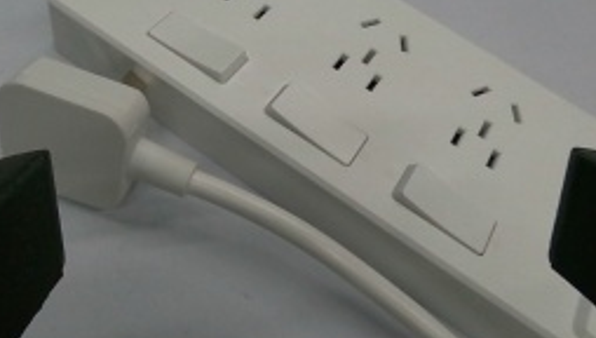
- At which pixel can you see the power strip, and how far away, in millimetres? Format: JSON
- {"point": [383, 102], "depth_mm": 160}
- the depth at the surface at (231, 224) (millimetres)? Format: JSON
- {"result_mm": 155}
